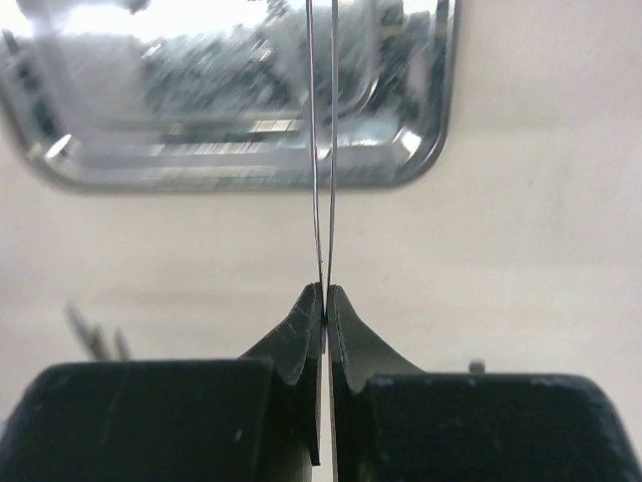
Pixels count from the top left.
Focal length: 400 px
In the depth comparison of the spot at (206,344) and the spot at (534,209), the closer one is the spot at (534,209).
Checking the spot at (42,217) against the spot at (545,160), the one with less depth is the spot at (545,160).
The distance between the lens and the spot at (216,206) is 24 cm.
The picture puts the spot at (441,303) at a depth of 26 cm.
The z-distance from the camera to the spot at (109,170) is 24 cm.
As the crow flies, the spot at (216,206) to the spot at (109,170) is 7 cm.
